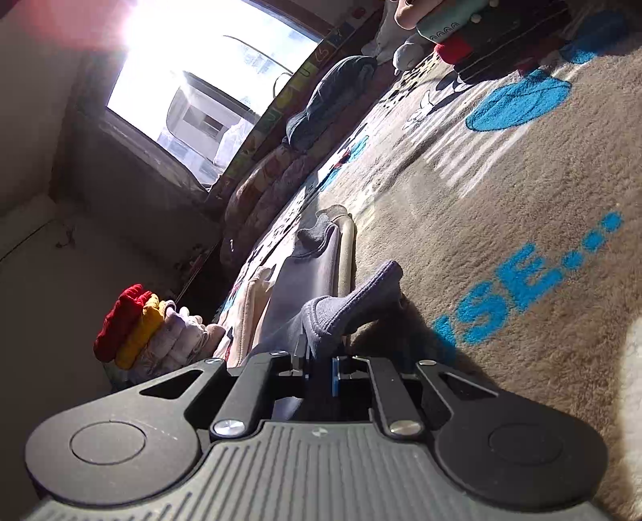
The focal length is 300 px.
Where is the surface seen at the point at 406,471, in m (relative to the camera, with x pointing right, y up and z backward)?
(0.016, -0.037, -0.044)

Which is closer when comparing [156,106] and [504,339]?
[504,339]

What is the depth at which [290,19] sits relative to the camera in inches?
50.60

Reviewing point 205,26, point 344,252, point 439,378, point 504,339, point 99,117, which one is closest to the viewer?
point 439,378

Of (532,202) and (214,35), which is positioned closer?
(532,202)

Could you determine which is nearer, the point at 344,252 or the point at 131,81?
the point at 344,252

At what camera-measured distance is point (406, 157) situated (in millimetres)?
330

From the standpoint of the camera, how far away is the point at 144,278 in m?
2.132

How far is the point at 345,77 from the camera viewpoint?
42.74 inches

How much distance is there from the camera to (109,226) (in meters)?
2.132

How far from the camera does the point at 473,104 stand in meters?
0.245

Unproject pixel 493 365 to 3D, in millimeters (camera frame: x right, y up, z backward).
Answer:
(70, -37, -99)

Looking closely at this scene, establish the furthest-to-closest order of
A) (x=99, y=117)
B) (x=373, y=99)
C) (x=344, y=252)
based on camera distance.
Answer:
(x=99, y=117) > (x=373, y=99) > (x=344, y=252)

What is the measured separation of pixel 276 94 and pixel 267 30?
1.531 ft

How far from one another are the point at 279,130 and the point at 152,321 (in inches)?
54.51

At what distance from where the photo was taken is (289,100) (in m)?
1.510

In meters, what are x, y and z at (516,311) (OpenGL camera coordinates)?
(0.082, -0.017, -0.102)

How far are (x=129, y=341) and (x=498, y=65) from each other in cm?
83.9

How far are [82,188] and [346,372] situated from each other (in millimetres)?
2866

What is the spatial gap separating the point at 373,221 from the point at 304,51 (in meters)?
1.700

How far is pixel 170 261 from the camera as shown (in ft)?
7.474

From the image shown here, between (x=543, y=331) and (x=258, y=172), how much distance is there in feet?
4.989

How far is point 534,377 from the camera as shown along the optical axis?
0.080 m
